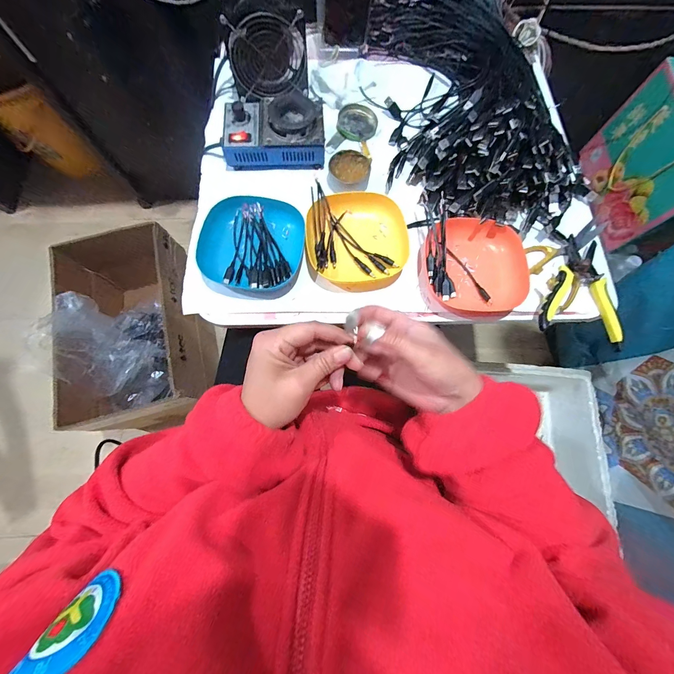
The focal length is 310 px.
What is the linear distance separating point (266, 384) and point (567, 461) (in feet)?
2.854

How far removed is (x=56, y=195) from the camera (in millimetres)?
1015

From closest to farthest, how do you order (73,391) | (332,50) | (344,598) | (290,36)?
(344,598)
(290,36)
(332,50)
(73,391)

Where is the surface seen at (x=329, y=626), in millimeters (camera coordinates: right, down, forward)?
(-4, 170, 180)

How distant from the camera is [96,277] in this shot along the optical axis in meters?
0.835

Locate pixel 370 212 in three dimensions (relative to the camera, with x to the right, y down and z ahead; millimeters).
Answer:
(51, -187, 457)

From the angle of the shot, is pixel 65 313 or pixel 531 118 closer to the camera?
pixel 531 118

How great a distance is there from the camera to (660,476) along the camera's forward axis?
59.9cm

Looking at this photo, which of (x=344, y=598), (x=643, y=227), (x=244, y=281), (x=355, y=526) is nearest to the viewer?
(x=344, y=598)

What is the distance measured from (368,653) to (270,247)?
1.376 ft

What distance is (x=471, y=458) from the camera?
25.8cm

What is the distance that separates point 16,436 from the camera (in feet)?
2.896

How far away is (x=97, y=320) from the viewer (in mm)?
693

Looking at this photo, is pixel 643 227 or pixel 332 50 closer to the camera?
pixel 332 50

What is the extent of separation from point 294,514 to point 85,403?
0.674 m

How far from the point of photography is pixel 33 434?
88.1 centimetres

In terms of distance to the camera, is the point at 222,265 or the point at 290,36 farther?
the point at 290,36

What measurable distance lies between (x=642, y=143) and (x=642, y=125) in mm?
42

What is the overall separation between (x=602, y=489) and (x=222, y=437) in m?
0.863

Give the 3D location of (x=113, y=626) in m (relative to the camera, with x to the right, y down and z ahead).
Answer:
(-0.115, 0.149, 0.157)

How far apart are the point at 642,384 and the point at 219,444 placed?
2.724ft

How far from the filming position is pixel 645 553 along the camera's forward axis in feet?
2.009

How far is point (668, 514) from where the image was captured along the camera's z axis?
581 mm
